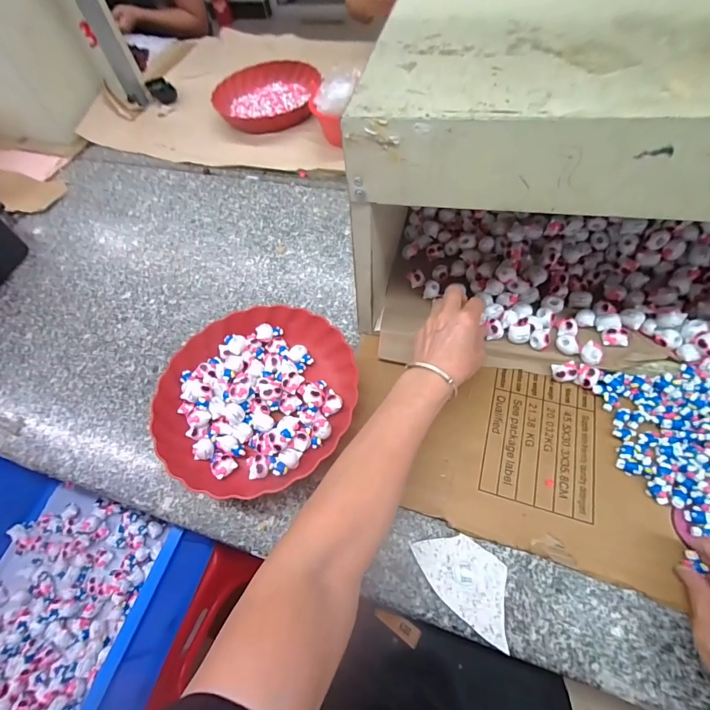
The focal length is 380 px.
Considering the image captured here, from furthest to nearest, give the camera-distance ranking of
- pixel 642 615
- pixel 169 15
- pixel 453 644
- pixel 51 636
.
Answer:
pixel 169 15, pixel 51 636, pixel 453 644, pixel 642 615

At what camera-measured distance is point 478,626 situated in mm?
344

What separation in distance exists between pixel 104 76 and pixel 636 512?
4.185ft

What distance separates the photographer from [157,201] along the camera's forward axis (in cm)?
73.1

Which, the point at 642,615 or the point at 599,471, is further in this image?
the point at 599,471

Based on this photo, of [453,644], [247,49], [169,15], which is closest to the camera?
[453,644]

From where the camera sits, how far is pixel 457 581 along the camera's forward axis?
363 millimetres

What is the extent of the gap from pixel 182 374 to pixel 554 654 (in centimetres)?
49.2

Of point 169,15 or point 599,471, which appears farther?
point 169,15

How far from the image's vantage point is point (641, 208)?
282mm

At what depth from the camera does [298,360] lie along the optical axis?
0.497m

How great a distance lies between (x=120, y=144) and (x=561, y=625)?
1134 millimetres

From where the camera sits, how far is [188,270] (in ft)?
2.065

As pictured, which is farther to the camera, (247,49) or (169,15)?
(169,15)

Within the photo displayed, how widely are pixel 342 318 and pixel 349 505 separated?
0.303 meters

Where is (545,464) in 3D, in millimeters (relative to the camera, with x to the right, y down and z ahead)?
(207, 119, 408)

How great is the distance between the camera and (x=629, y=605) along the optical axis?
1.127 feet

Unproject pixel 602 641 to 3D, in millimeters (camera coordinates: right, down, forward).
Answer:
(220, 254, 334)

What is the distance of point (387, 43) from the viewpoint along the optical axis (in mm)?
344

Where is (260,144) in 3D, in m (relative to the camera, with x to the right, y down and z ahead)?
(-0.197, -0.437, 0.783)

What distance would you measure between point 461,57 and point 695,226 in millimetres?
371

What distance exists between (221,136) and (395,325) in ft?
2.040

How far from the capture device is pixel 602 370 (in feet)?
1.444
